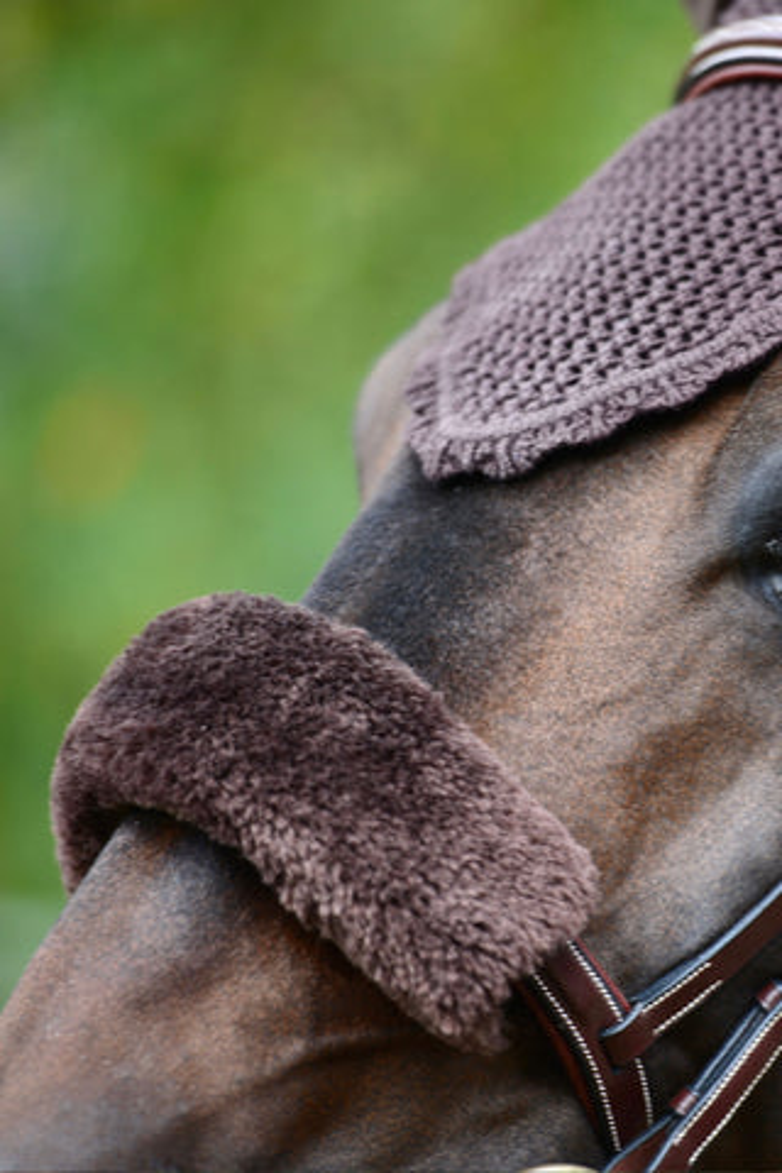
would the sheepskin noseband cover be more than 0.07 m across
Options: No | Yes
Yes
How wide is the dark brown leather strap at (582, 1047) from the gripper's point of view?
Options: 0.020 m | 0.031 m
0.031 m
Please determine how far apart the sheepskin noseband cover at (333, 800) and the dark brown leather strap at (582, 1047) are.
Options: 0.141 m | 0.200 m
0.141 m
